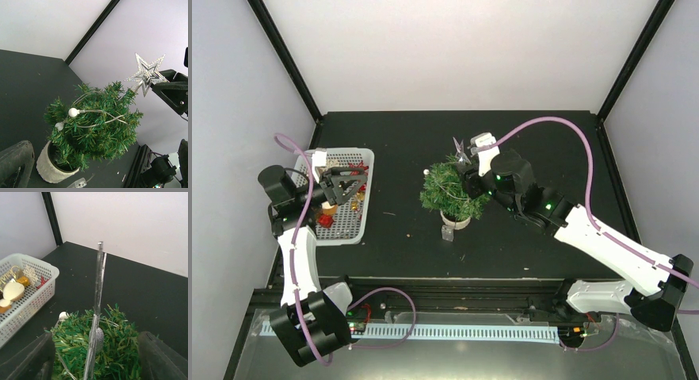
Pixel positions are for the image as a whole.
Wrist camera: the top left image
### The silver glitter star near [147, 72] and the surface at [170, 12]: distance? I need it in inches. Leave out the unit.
27.2

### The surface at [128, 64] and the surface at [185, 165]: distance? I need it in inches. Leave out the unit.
34.7

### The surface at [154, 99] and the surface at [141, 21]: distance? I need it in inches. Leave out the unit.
17.7

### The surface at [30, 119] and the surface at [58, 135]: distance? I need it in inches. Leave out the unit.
9.6

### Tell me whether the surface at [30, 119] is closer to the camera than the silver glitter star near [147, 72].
No

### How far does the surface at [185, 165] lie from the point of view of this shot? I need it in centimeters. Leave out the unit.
8.3

